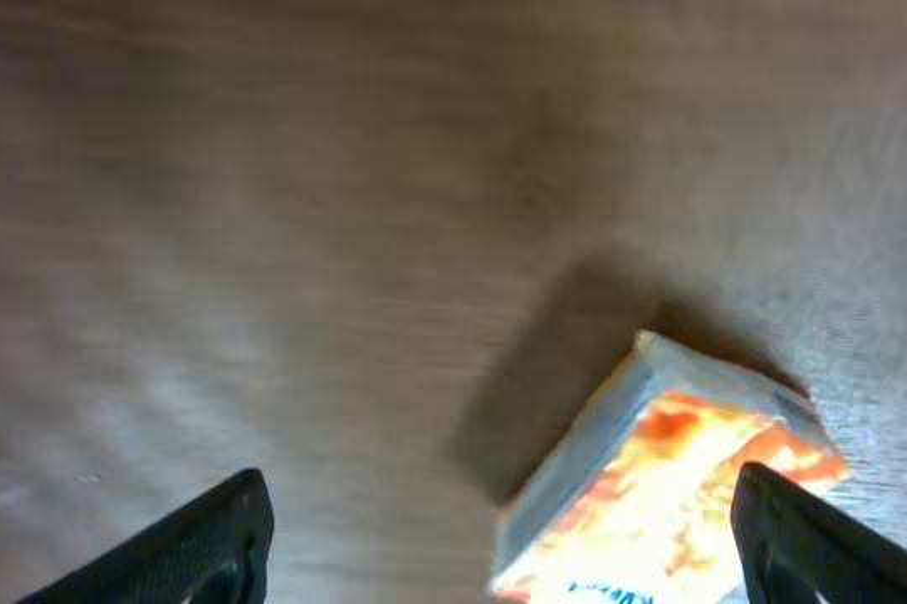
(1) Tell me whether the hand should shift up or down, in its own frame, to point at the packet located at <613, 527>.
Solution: Down.
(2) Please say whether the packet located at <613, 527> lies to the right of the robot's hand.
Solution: Yes.
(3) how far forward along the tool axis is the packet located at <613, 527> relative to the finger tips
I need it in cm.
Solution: 2.3 centimeters forward.
